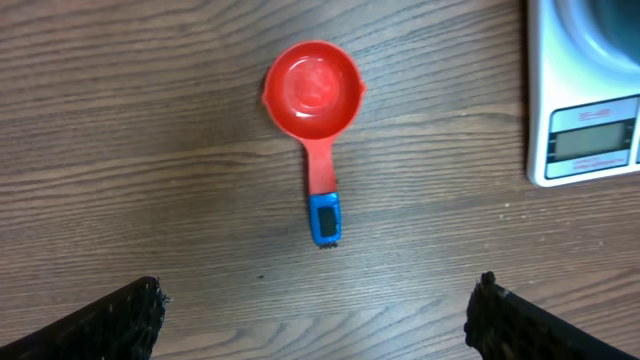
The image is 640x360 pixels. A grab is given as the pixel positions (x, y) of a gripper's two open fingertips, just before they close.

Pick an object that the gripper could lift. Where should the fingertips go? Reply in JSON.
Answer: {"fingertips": [[252, 80], [356, 136]]}

